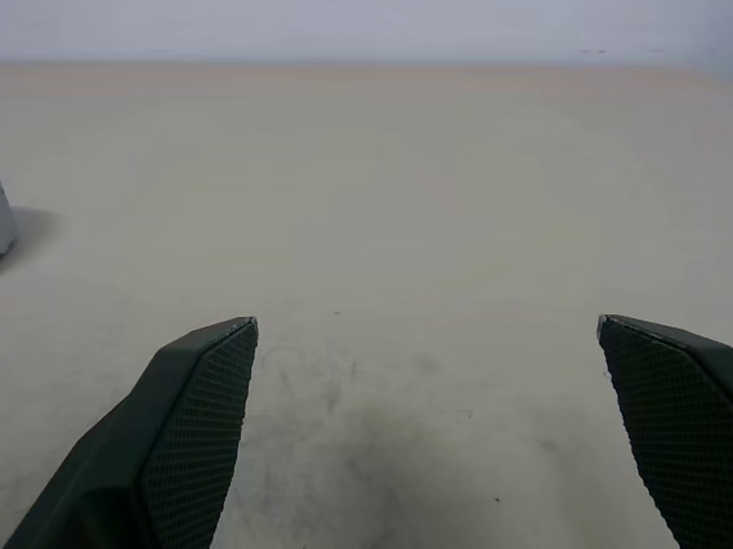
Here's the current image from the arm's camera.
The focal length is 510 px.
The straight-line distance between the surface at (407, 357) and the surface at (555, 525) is 66 mm.
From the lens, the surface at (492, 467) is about 130 mm away.
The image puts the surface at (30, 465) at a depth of 136 mm.
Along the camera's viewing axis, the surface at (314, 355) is 168 mm out.
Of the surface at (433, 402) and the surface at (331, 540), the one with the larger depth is the surface at (433, 402).
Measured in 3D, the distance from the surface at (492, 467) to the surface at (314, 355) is 66 mm.
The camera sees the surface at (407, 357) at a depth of 165 mm.
